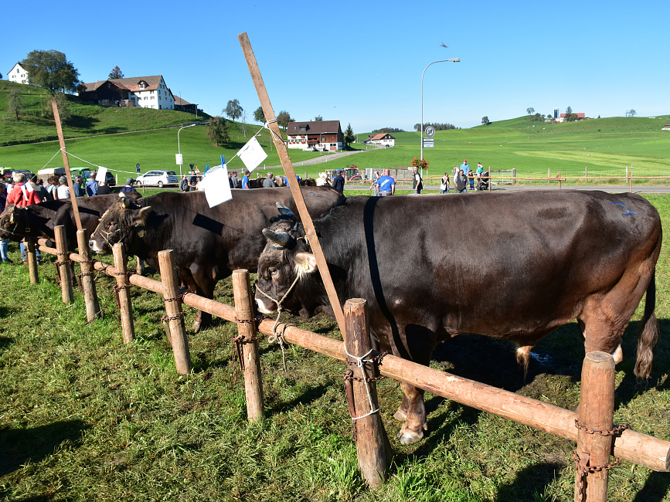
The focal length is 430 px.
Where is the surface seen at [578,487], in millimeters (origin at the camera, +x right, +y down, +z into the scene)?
(1228, 1194, 2172)

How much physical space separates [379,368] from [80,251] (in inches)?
224

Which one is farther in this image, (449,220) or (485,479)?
(449,220)

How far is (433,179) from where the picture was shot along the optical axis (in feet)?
116

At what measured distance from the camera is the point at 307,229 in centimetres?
319

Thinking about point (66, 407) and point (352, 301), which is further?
point (66, 407)

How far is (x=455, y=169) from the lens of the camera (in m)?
24.2

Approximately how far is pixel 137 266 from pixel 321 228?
25.5 feet

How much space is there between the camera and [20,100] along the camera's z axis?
75.3m

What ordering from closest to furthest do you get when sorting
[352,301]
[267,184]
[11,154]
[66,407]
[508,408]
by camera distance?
1. [508,408]
2. [352,301]
3. [66,407]
4. [267,184]
5. [11,154]

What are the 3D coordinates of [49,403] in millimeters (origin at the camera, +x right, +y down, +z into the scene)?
(-2987, 1594, 4535)

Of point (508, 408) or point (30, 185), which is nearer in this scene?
point (508, 408)

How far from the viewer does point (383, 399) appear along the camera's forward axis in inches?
177

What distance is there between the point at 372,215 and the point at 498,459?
2.33 m

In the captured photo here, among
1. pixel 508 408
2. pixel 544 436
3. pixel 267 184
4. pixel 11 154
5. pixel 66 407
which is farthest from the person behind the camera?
pixel 11 154

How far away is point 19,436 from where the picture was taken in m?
3.99

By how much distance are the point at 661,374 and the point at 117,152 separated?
67919mm

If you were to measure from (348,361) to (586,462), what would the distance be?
4.92 ft

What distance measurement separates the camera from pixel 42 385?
4923 millimetres

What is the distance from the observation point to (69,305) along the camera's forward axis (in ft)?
24.4

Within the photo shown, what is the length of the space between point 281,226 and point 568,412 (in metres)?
2.92

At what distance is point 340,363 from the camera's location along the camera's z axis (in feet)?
17.4

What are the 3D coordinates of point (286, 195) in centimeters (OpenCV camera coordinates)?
(-84, -95, 743)
